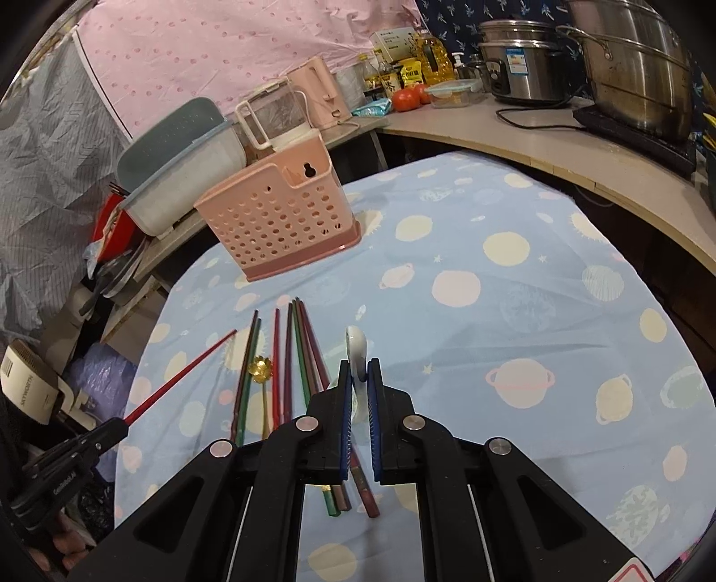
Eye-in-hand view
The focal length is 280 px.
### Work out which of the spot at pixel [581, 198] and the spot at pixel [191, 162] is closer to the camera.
the spot at pixel [581, 198]

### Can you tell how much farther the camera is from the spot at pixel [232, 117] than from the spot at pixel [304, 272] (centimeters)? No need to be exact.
approx. 37 centimetres

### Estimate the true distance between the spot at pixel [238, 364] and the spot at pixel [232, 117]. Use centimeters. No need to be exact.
approx. 89 centimetres

